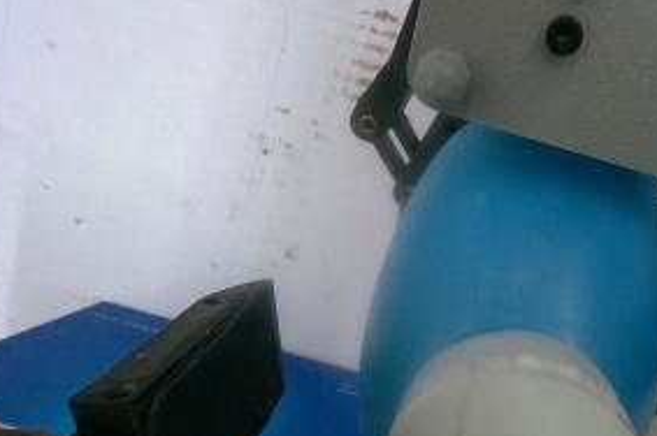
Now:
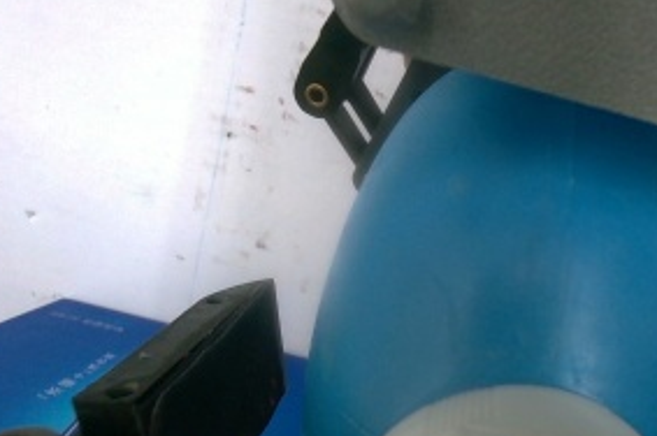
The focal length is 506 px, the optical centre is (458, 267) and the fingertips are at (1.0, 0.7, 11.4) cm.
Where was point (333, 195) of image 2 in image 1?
[359, 210]
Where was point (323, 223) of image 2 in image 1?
[349, 236]
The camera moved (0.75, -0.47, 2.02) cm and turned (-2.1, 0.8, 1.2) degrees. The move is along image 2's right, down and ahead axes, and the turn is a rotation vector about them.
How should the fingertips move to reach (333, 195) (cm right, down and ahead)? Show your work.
Match in image 1: (359, 210)
Lens distortion: small
With the camera's turn undone = (359, 210) rotated by (2.1, -0.8, -1.2) degrees = (350, 193)
Disparity in x = 350 - 333 = 17 px
Pixels from centre = 350 - 458 = -108 px
Depth = (focal length * move right - pixels from centre * move ahead) / disparity = (506 * 0.75 - (-108) * 2.02) / 17 = (379.5 - (-218.16)) / 17 = 597.66 / 17 = 35.2 cm
Right of the camera = (x - centre x) * depth / focal length = (333 - 458) * 35.2 / 506 = -8.7 cm
Down from the camera = (y - centre y) * depth / focal length = (195 - 267) * 35.2 / 506 = -5.0 cm
From the fingertips = (right, down, depth) - fingertips = (-8.7, -5.0, 35.2) - (1.0, 0.7, 11.4) = (-9.7, -5.7, 23.8) cm
Between the fingers? no
